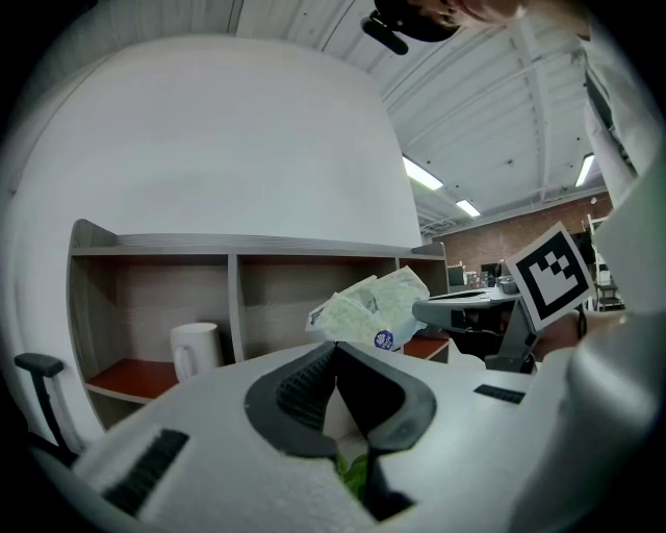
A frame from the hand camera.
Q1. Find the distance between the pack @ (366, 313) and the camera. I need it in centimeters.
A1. 16.2 cm

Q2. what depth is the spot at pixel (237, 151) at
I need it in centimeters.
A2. 30.3 cm

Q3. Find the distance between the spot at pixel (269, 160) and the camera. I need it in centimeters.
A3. 34.0 cm

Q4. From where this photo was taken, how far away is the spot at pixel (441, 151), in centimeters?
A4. 160.7 cm

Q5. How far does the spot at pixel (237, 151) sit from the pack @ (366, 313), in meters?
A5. 0.455 m

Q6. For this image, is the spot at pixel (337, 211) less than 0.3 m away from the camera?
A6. no

